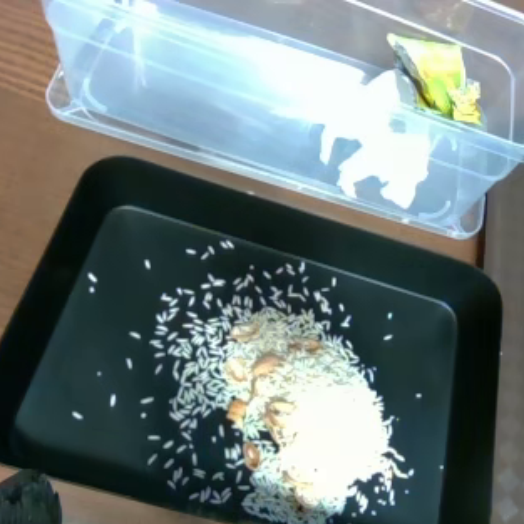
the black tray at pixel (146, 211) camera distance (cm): 35.9
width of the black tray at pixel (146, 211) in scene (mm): 189
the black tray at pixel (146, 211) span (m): 0.275
